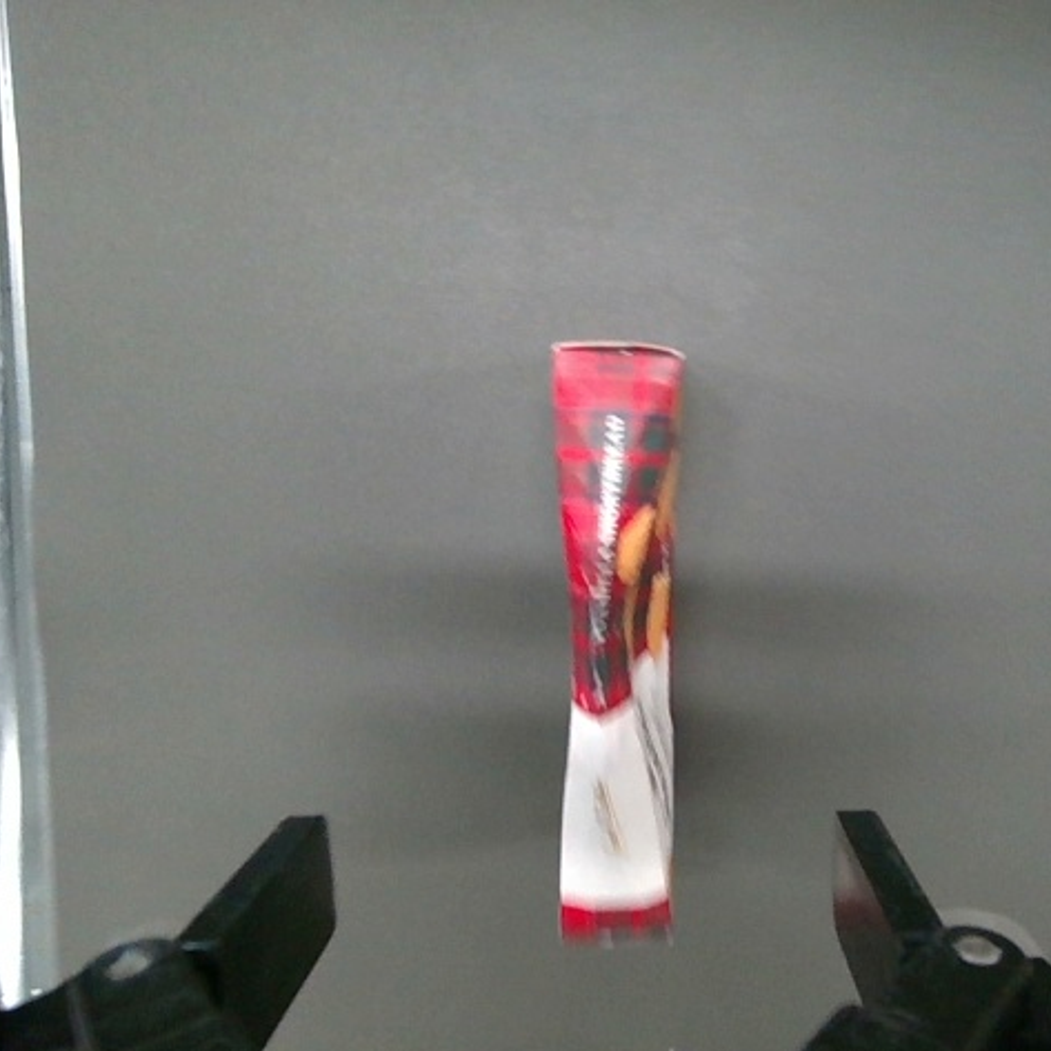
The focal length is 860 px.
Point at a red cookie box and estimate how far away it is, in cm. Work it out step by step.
Pixel: (623, 601)
Edges: (617, 343), (617, 932)
Span in the image = 932 - 343 = 589 px
Actual span ≈ 20.6 cm
Depth = focal length * actual span / span in the image = 860 * 20.6 / 589 = 30.1 cm
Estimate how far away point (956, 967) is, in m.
0.10
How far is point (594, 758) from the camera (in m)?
0.30
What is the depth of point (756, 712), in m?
0.41
